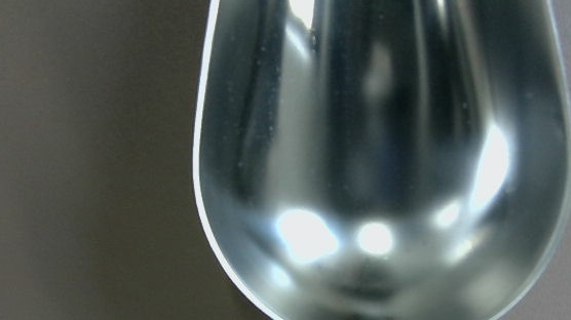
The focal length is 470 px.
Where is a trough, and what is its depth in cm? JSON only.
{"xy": [379, 152], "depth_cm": 13.9}
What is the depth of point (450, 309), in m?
0.129
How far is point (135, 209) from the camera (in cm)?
16.2
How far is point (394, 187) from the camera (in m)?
0.141
